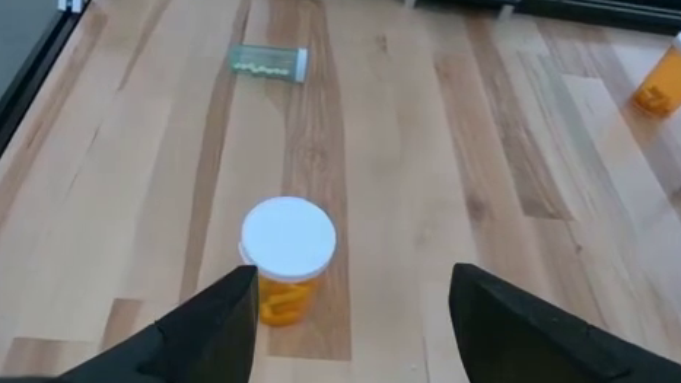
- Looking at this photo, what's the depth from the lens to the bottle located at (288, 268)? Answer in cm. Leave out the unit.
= 21.2
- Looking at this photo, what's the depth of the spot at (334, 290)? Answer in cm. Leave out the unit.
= 28.3
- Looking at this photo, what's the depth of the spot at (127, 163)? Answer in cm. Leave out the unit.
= 31.4
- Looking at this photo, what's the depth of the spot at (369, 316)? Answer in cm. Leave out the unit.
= 27.7
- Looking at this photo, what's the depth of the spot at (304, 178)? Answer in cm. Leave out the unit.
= 33.4
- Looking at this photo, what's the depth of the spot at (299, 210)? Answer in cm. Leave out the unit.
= 23.3
